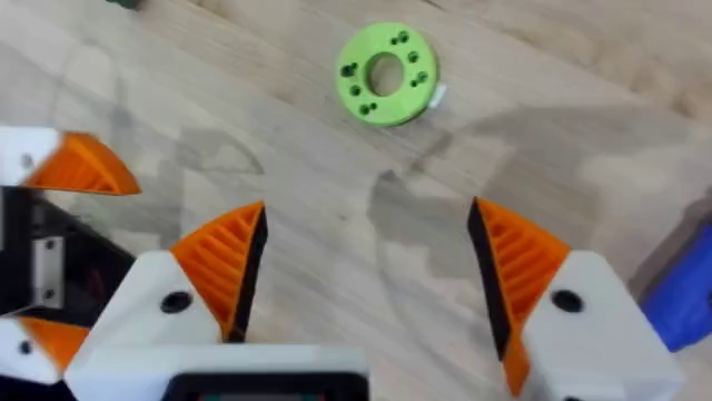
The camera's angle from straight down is 18 degrees.
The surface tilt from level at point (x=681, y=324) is 10 degrees.
